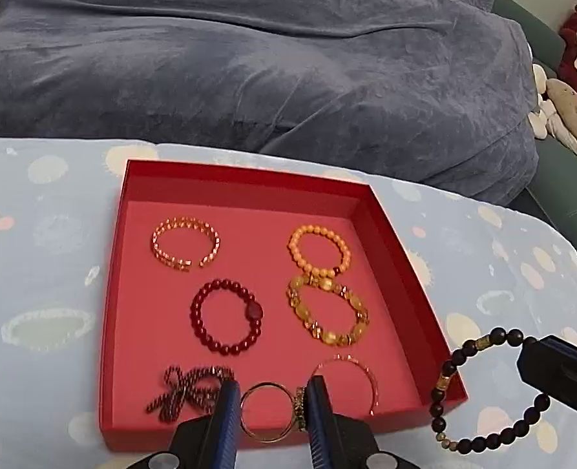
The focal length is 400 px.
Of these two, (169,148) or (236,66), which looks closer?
(169,148)

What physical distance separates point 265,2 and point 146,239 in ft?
3.331

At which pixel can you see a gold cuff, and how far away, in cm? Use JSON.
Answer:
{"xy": [184, 250], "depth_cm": 33.3}

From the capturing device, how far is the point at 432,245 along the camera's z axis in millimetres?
456

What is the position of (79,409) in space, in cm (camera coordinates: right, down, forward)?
(-13.3, 10.8, 20.9)

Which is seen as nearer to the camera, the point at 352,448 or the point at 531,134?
the point at 352,448

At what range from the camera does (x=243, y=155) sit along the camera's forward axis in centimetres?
47.0

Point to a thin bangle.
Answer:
[352,382]

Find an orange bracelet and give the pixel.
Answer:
(317, 256)

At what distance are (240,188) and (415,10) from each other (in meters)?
1.197

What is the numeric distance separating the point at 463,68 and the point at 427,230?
967mm

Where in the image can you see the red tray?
(115, 278)

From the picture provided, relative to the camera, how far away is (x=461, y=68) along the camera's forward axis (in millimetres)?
1154

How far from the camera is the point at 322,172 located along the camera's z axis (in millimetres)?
493

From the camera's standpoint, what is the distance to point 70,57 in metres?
0.708

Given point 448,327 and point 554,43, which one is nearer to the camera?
point 448,327

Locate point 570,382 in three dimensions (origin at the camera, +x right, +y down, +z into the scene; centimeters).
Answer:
(10.9, 5.2, 11.6)

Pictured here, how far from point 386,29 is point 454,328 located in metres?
1.113

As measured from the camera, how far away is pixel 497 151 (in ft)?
3.548

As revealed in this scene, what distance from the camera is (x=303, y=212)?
41.4cm

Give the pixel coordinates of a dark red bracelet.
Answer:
(226, 317)

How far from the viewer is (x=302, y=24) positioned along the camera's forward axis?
1106 millimetres

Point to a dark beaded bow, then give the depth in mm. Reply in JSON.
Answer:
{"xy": [187, 391], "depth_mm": 234}
